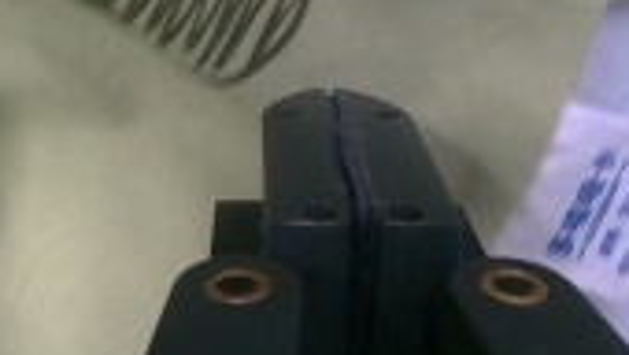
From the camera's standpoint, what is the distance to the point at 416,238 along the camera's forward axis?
2.94 inches

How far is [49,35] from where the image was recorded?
0.111 m

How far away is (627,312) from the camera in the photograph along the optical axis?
0.126m

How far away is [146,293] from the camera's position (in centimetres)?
10.9

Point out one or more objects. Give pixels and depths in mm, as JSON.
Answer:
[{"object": "small white care label", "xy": [608, 197], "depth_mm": 130}]

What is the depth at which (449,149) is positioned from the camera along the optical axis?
0.111 meters

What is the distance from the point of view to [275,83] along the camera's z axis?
0.113 meters

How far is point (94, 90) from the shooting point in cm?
11.3

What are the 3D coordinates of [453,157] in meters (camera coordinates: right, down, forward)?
(0.019, -0.003, 0.111)

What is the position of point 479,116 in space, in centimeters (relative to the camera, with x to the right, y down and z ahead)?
(2.2, -0.8, 10.9)

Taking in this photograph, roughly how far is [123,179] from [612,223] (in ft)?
0.248

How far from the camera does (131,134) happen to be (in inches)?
4.53

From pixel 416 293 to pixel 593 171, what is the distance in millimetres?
66
